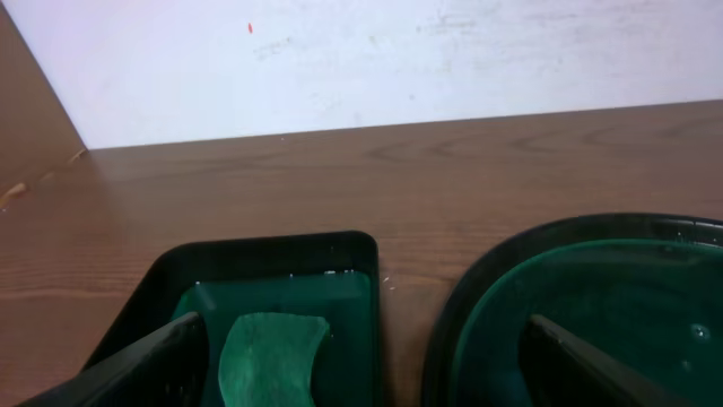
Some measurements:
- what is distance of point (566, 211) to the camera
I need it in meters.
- Around 0.366 m.
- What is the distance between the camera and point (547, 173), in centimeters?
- 42.9 cm, roughly.
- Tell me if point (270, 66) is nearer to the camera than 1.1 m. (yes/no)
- yes
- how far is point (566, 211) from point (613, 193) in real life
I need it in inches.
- About 2.5 in.
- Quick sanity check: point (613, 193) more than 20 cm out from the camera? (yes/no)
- yes
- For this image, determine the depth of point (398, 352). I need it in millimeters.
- I'd estimate 258 mm.
